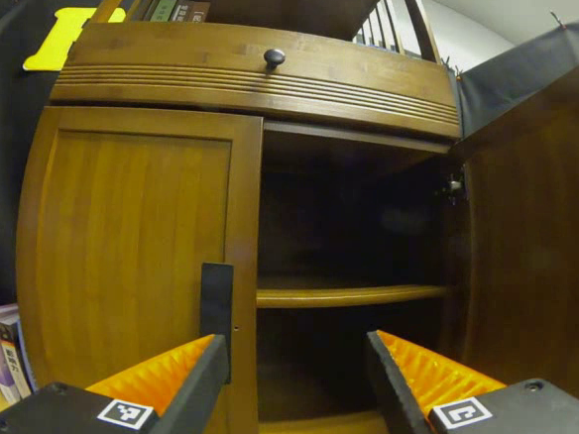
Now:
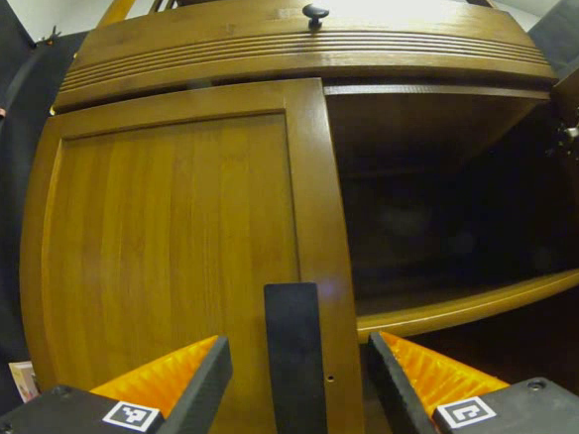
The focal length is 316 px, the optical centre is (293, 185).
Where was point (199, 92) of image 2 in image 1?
[171, 113]
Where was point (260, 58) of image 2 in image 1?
[222, 92]
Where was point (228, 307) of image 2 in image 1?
[174, 273]
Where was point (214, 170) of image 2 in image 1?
[176, 178]
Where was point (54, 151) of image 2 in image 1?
[51, 138]
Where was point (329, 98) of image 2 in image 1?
[266, 133]
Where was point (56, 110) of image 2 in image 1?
[52, 102]
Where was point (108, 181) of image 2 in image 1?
[96, 174]
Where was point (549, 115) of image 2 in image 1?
[443, 165]
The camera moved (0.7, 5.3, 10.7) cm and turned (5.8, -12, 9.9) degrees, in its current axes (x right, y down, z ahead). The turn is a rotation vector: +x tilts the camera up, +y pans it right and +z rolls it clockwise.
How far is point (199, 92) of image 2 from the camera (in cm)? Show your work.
Same point in image 1: (171, 113)
Lens distortion: too large to triangulate
Depth ≈ 25.6 cm
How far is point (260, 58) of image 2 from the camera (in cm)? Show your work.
Same point in image 1: (222, 92)
Lens distortion: too large to triangulate
Depth ≈ 26.9 cm
